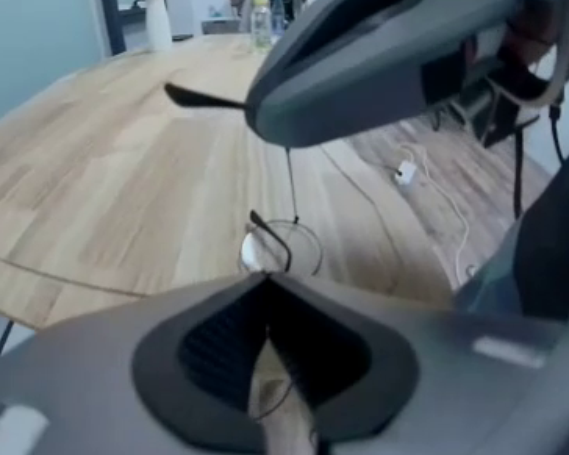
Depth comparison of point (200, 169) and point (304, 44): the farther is point (200, 169).
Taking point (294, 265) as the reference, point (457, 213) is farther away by 1.07 m.
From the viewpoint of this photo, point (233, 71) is 0.46 m away.
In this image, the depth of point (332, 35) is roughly 0.08 m.
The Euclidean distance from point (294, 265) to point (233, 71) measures 0.50 m.
